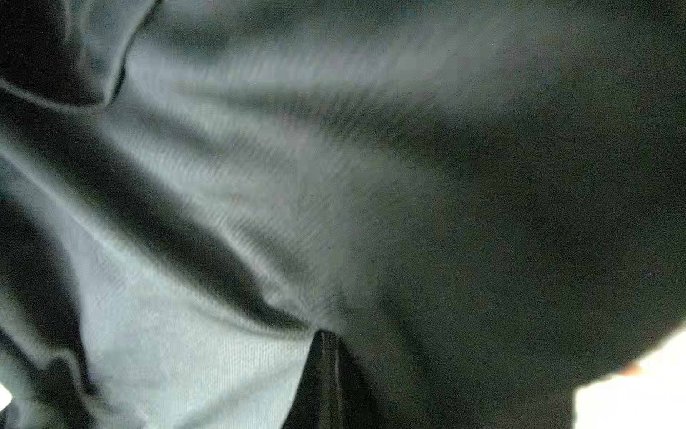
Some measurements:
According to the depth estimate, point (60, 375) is 12.4 cm from the camera.
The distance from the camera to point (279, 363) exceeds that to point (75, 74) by 2.4 cm.
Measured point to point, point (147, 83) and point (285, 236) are 5.9 cm apart.
